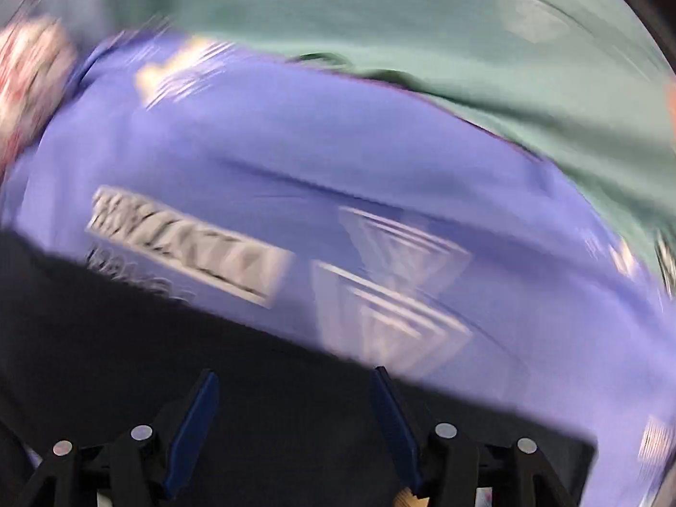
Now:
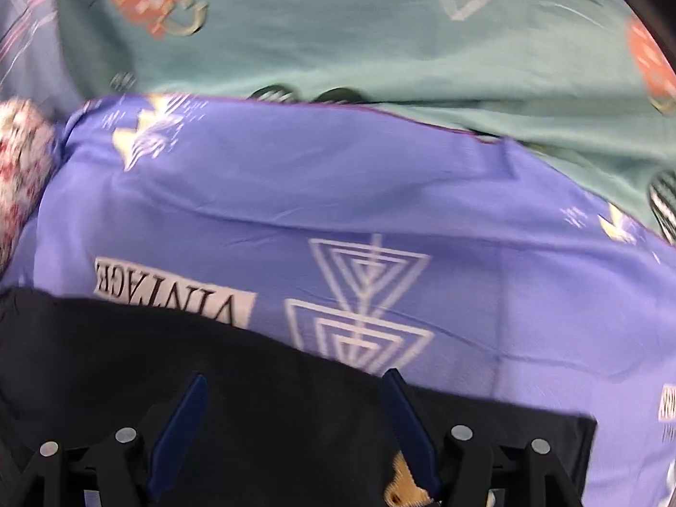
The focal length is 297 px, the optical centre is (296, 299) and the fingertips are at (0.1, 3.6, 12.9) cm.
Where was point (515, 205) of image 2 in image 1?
[547, 219]
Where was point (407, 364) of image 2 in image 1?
[445, 360]
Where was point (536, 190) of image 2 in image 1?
[565, 210]
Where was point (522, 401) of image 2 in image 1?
[540, 414]
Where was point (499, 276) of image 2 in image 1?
[527, 282]
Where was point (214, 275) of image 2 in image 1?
[239, 224]
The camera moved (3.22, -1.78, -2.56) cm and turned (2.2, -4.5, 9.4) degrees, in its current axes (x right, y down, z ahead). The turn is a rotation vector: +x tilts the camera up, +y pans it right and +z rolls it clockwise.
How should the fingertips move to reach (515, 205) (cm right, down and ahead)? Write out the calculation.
Match in image 1: (547, 219)
Lens distortion: too large to triangulate
Depth by eye ≈ 19.2 cm
Right of the camera ≈ 18.7 cm
Down from the camera ≈ -8.0 cm
Offset = (right, down, depth) − fingertips = (18.7, -8.0, 19.2) − (0.1, 3.6, 12.9) = (18.6, -11.6, 6.3) cm
Between the fingers? no
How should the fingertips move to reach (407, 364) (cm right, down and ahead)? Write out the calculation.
Match in image 1: (445, 360)
Lens distortion: too large to triangulate
Depth by eye ≈ 18.4 cm
Right of the camera ≈ 7.3 cm
Down from the camera ≈ 4.3 cm
Offset = (right, down, depth) − fingertips = (7.3, 4.3, 18.4) − (0.1, 3.6, 12.9) = (7.2, 0.7, 5.5) cm
Between the fingers? no
